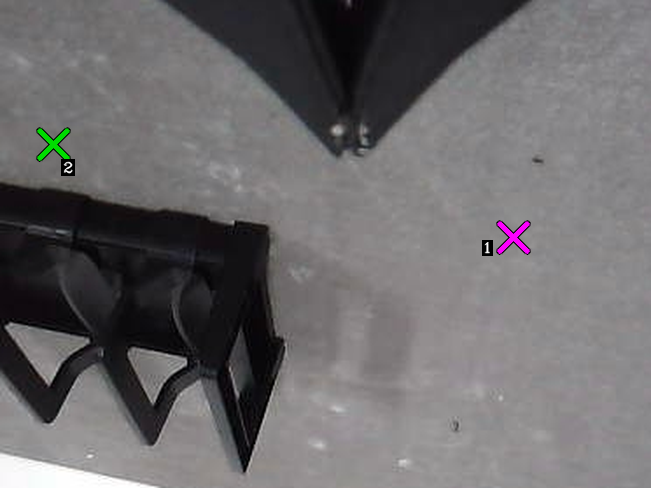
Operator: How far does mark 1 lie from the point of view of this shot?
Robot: 331 mm
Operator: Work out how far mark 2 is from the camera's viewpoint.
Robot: 355 mm
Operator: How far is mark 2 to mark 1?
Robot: 203 mm
